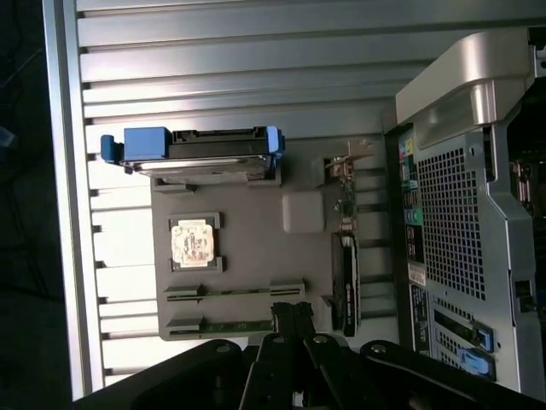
From where the picture was taken, the point at <43, 138> is about 1.179 metres away.
In this photo, of the point at <181, 396> and the point at <181, 134>, the more distant one is the point at <181, 134>.
The actual distance between the point at <21, 37> and the point at <244, 194> is close to 1.342 metres.
The point at <244, 194> appears at a camera distance of 0.364 metres.
The distance between the camera and the point at <278, 207> comes out to 0.365 metres.
As for the point at <361, 92> and the point at <21, 37>, the farther away is the point at <21, 37>.
The point at <278, 207> lies at a distance from the point at <361, 92> of about 0.160 metres.
